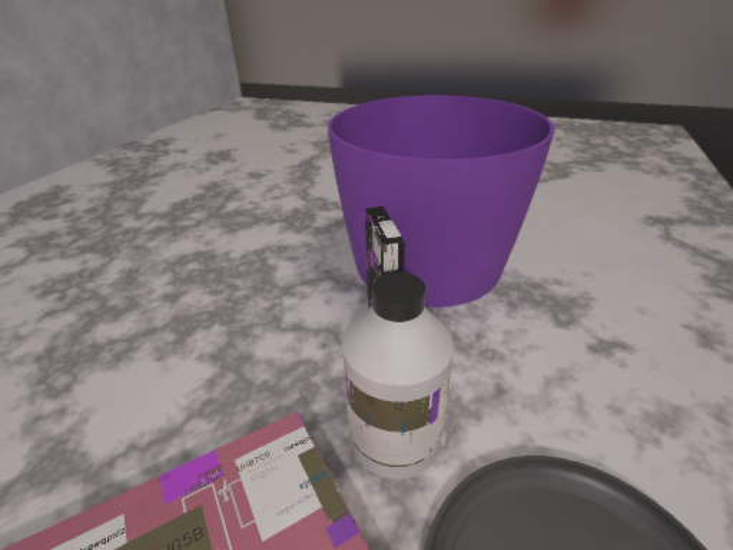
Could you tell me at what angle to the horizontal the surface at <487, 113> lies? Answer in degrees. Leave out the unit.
86
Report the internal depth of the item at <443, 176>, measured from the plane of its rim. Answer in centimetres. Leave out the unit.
16.2
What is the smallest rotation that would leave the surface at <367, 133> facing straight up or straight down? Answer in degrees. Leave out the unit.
84
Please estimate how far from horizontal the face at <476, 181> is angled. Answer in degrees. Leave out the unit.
86
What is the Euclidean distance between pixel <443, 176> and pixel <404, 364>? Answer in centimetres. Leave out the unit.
16.6
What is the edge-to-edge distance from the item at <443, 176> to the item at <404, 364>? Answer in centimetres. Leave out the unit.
10.3
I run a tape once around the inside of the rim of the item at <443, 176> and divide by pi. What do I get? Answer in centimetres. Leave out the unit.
20.7
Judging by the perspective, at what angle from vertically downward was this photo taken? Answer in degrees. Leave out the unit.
54
